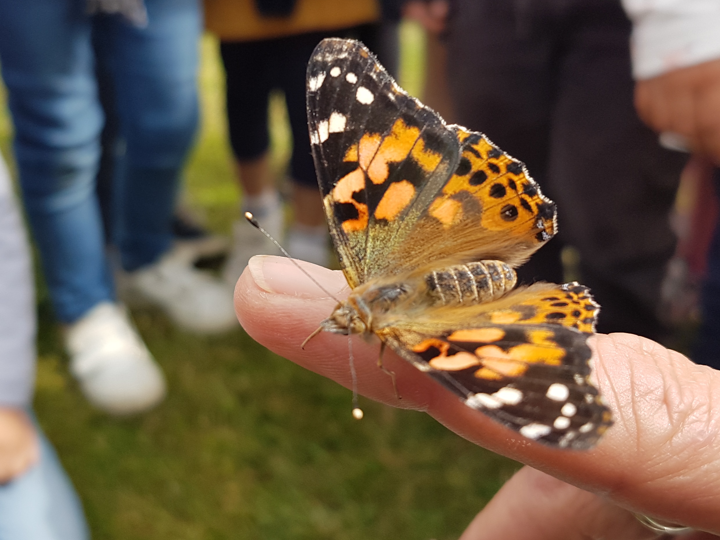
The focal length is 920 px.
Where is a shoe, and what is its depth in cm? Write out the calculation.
Pixel: (181, 294)
Edge pixels: (120, 272), (237, 317)
Size in the image = sqrt((237 - 120)^2 + (317 - 272)^2) = 125 px
Real size: about 18.0 cm
Distance from the camera = focal length * real size / size in the image = 920 * 18.0 / 125 = 132.5 cm
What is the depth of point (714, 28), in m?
0.767
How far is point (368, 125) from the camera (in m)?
0.724
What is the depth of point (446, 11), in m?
1.099
